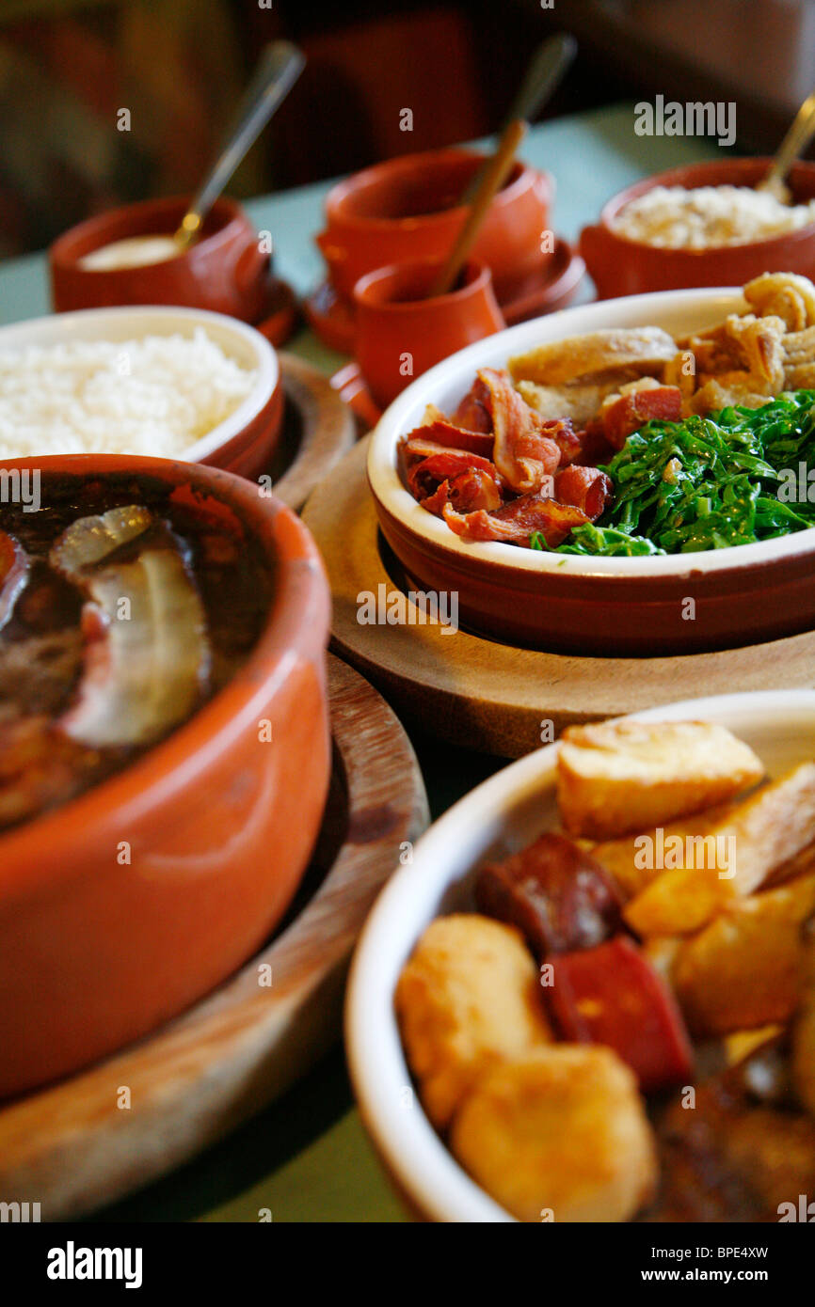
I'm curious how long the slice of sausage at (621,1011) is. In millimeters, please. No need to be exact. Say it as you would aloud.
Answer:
Forty-six millimetres
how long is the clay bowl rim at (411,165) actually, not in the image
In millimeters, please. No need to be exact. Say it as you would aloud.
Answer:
One hundred four millimetres
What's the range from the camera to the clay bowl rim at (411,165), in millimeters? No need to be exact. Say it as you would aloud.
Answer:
Seven hundred sixty-one millimetres
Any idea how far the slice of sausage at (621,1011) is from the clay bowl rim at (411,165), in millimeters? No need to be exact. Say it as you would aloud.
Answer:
Four hundred eighty millimetres
